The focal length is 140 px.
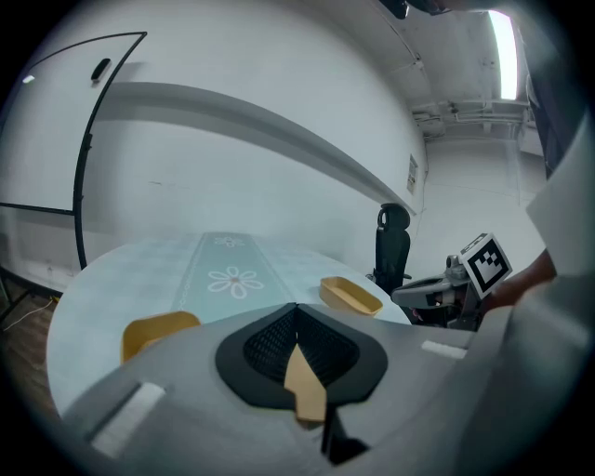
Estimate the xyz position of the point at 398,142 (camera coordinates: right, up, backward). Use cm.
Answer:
(130.8, 120.3, -138.9)

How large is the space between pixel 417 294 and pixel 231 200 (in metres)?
0.91

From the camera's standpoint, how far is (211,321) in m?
0.21

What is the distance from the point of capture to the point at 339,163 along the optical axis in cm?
115.2

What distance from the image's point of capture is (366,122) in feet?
3.35

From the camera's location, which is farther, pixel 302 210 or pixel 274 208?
pixel 302 210

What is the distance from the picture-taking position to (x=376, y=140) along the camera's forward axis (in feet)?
3.74

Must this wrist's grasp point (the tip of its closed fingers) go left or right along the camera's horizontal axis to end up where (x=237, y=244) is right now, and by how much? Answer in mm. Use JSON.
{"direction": "left", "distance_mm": 305}

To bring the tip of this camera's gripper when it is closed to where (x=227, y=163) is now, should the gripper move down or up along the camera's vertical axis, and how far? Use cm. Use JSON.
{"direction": "up", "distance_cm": 48.1}

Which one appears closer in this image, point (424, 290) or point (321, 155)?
point (424, 290)

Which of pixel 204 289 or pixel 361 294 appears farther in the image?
pixel 361 294

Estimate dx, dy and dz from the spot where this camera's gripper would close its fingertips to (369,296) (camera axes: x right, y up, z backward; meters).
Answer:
(0.199, -0.122, -0.250)

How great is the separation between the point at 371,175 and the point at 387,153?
1.355ft

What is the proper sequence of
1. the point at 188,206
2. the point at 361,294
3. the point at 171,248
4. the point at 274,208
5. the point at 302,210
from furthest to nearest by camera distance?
the point at 302,210 > the point at 274,208 > the point at 188,206 > the point at 171,248 > the point at 361,294

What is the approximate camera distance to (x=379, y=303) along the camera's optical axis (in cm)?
32.7

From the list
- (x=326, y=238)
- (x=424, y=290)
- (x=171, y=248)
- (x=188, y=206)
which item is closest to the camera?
(x=424, y=290)

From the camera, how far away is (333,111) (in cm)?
82.3

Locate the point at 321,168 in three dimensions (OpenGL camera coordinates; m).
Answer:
(0.194, 0.542, -1.068)

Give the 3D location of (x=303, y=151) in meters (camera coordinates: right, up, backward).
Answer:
(0.046, 0.628, -0.953)

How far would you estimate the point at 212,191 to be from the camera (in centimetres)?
72.7

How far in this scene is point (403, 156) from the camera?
1.50 m

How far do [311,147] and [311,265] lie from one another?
89.1 cm

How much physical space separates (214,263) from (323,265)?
46.7 cm

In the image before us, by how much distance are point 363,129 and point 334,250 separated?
3.904 ft

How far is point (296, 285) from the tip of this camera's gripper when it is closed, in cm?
32.7

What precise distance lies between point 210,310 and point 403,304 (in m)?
0.34

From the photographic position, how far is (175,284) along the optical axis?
265 mm
